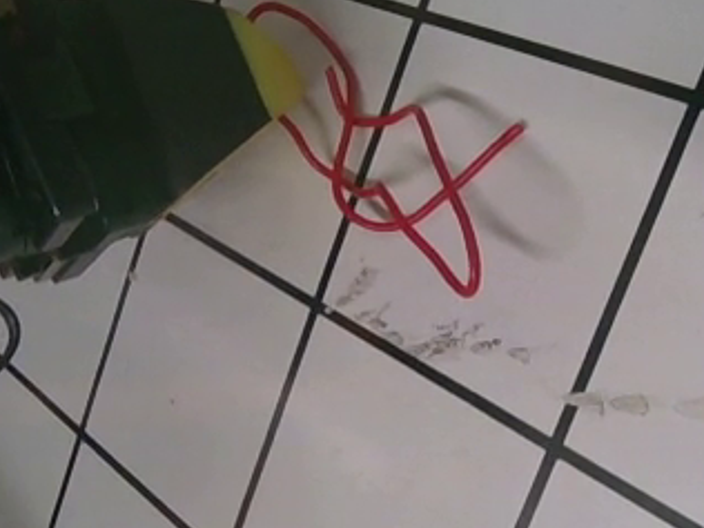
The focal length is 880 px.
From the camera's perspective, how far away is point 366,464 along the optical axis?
0.911 ft

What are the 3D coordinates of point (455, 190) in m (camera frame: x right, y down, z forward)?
(0.031, -0.022, 0.264)

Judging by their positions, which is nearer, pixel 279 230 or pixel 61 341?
pixel 279 230

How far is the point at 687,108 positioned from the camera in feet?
0.715

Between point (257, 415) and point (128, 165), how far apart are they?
110mm

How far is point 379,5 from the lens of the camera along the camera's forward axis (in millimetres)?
293

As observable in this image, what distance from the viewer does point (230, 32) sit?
264 mm

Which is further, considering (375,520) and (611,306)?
(375,520)

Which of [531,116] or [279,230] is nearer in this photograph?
[531,116]

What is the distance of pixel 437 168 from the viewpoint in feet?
0.879

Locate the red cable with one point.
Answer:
[411, 177]

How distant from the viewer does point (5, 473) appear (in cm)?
41.7

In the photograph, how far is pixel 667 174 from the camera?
0.220 meters

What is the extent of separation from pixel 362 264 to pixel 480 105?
0.209ft

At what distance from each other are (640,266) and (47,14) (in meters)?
0.160

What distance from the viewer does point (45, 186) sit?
221mm

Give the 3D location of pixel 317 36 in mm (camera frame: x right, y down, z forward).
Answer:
(-11, -78, 310)

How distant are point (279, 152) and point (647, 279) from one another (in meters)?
0.146
